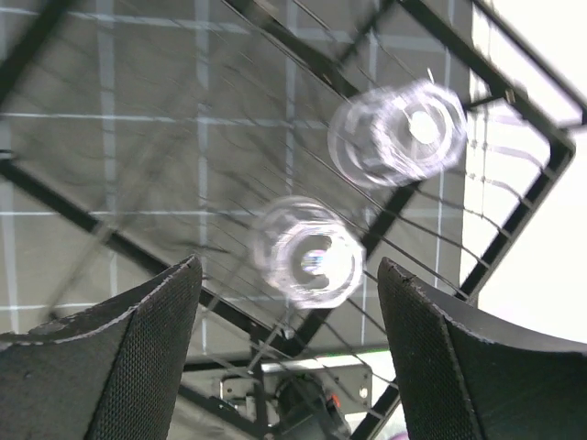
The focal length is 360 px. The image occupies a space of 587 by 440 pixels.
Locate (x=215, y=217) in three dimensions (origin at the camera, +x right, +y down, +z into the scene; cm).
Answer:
(-9.7, -0.2, 43.6)

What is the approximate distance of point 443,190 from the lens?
0.48 m

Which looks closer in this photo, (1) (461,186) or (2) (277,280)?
(2) (277,280)

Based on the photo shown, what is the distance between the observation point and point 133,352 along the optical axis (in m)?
0.09

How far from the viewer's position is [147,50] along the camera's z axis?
0.41 meters

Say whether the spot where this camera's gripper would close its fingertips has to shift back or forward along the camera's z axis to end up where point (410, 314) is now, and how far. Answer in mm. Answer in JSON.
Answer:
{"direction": "back", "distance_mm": 44}

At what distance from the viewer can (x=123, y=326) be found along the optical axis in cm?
8.1

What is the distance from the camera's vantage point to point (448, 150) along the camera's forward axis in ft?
0.63

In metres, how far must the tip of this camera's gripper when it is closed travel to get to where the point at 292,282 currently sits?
0.04

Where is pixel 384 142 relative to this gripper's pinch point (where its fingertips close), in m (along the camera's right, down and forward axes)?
(0.051, -0.059, 0.041)

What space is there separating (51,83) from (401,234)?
0.45m

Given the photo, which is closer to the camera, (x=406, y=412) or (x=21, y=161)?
(x=406, y=412)

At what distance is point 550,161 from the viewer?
230 millimetres

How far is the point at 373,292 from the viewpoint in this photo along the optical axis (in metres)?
0.48

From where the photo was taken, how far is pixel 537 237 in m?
0.48

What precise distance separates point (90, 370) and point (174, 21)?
1.428ft

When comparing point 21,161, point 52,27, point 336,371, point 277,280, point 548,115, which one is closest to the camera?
point 277,280

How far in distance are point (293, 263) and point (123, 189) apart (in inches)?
12.14

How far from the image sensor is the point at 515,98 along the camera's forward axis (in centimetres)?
22.2

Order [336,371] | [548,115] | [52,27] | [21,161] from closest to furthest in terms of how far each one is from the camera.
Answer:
[548,115] < [52,27] < [21,161] < [336,371]

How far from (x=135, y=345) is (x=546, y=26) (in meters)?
0.56

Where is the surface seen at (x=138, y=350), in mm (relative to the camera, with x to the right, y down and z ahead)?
(-39, 33, 89)

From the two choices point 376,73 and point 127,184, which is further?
point 376,73

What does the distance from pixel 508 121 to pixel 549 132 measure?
291mm

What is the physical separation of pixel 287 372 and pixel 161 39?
432mm

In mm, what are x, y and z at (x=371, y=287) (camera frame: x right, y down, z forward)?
(103, 91, 481)

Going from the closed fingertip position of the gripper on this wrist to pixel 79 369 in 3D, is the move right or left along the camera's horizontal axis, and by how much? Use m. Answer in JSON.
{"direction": "left", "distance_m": 0.036}
